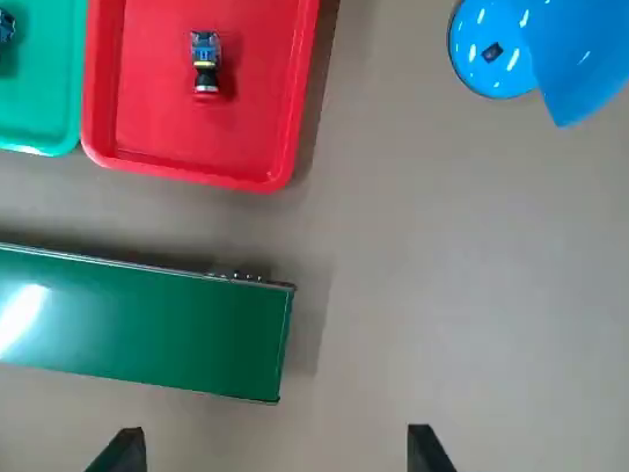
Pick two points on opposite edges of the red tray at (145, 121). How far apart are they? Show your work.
Real size ≈ 26.0 cm
Edges: (86, 80), (304, 92)
Size in pixels = √((304 - 86)² + (92 - 80)²) = 218 px
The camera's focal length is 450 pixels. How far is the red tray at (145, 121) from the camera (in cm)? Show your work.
Distance = focal length × real size / size in pixels = 450 × 26.0 / 218 = 53.7 cm
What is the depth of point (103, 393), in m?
0.652
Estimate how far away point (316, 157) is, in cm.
58.1
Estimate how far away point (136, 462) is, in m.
0.133
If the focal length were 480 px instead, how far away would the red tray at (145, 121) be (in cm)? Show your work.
Distance = focal length × real size / size in pixels = 480 × 26.0 / 218 = 57.2 cm
